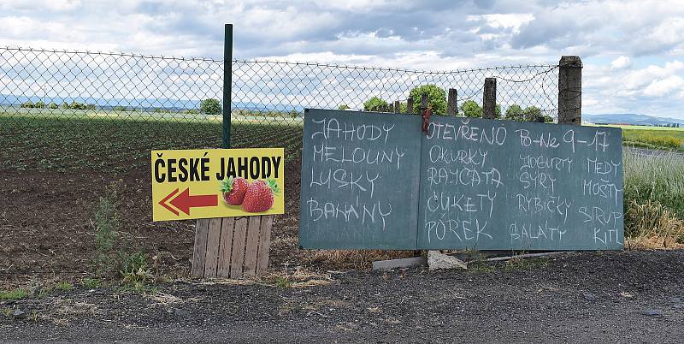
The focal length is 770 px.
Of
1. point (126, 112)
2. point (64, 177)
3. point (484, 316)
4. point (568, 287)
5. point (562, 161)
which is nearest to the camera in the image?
point (484, 316)

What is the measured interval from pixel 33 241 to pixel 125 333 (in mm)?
4482

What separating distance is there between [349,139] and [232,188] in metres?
1.26

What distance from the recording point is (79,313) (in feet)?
18.3

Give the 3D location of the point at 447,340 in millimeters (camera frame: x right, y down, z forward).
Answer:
(716, 1140, 5199)

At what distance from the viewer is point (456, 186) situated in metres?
7.85

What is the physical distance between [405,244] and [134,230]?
4.13 m

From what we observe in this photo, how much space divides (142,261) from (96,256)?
1.27 m

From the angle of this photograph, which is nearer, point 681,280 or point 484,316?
point 484,316

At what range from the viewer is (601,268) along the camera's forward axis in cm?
768

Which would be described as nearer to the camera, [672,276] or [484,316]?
[484,316]

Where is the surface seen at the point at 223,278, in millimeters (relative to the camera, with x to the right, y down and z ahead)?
(-1068, 960, 6914)

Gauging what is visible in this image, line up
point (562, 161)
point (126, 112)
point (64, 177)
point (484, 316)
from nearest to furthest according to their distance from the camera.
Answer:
1. point (484, 316)
2. point (562, 161)
3. point (126, 112)
4. point (64, 177)

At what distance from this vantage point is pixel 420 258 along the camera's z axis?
305 inches

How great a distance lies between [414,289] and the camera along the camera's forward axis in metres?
6.55

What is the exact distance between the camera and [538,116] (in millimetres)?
8664

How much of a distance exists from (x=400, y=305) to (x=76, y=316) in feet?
7.96

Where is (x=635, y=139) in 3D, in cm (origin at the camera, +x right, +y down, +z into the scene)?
(2263, -254, 5906)

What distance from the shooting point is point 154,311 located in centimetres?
567

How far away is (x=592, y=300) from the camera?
6.45 m

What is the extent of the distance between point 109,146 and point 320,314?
20.3 m

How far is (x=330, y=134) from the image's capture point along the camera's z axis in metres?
7.34

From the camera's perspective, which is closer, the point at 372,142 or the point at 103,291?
the point at 103,291
